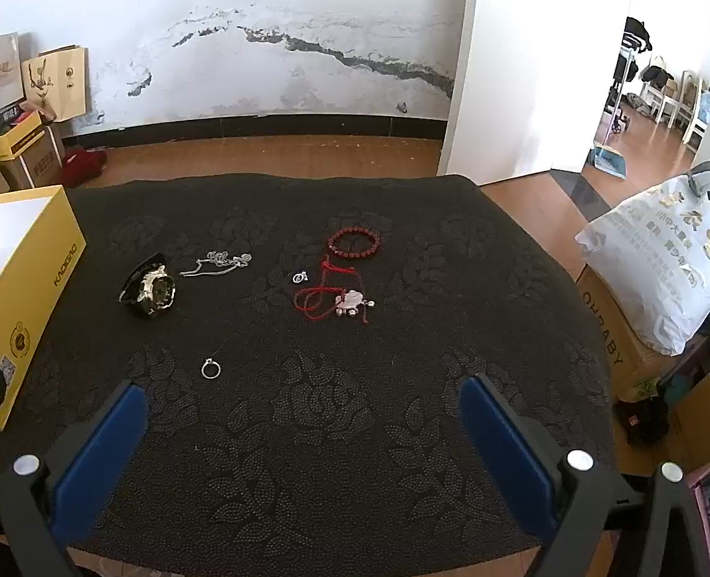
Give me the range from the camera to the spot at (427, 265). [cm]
49.4 centimeters

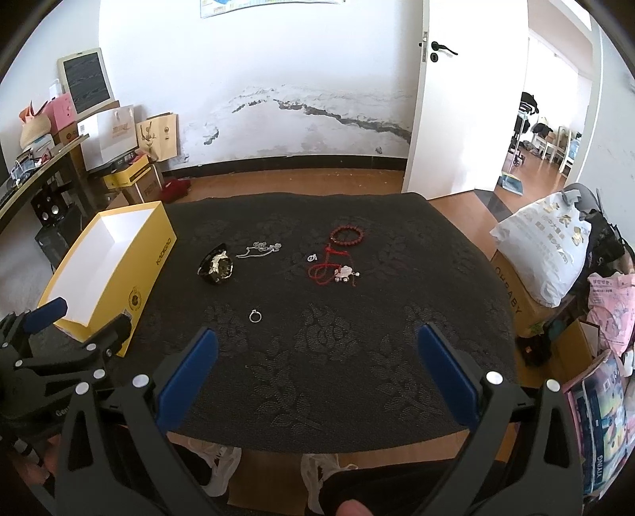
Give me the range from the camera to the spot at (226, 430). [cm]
24.9 centimeters

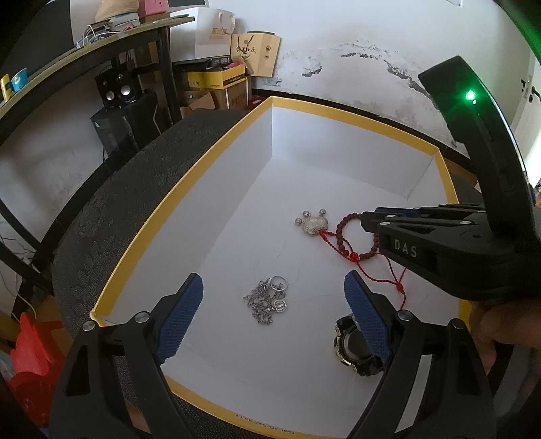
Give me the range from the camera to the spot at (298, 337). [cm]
17.7 centimeters

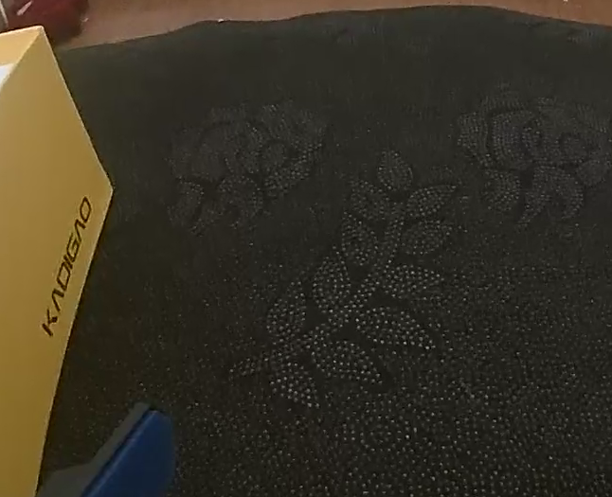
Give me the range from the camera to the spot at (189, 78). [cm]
37.7 centimeters

